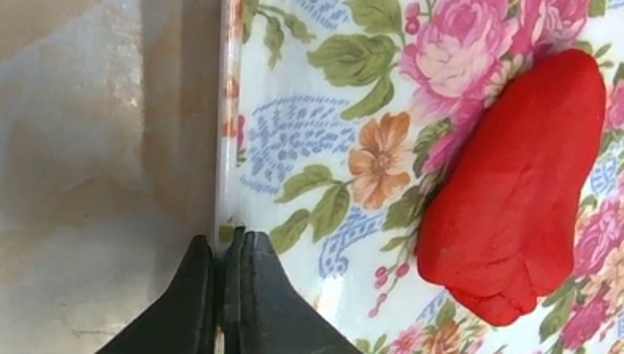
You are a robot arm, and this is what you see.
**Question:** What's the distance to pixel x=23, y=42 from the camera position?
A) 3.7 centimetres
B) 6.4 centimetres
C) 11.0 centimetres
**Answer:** C) 11.0 centimetres

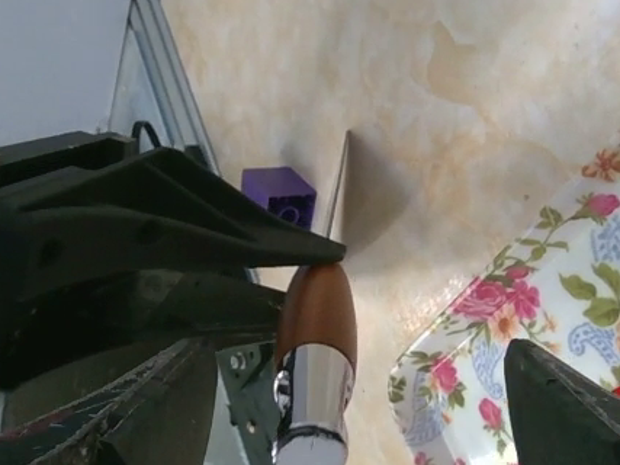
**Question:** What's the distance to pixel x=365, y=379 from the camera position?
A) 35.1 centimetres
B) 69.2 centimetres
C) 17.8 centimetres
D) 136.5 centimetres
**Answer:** A) 35.1 centimetres

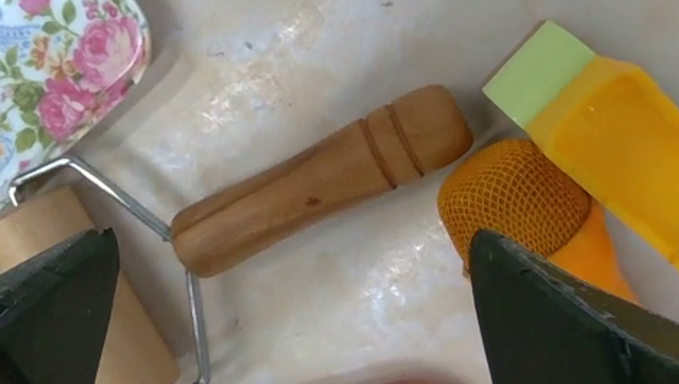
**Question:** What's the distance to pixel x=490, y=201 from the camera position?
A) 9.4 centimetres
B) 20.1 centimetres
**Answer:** B) 20.1 centimetres

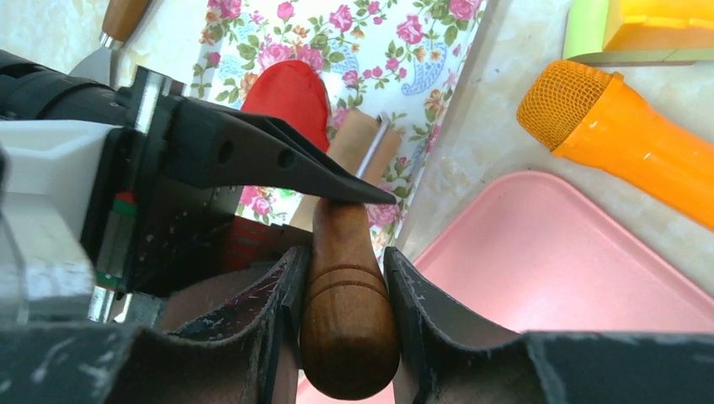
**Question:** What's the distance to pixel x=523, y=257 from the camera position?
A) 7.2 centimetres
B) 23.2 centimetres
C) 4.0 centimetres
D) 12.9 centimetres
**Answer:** B) 23.2 centimetres

